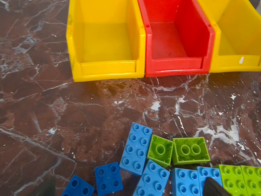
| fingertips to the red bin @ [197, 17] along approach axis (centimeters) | 26.5 |
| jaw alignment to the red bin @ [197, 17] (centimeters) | 13.3 right, then 7.9 up |
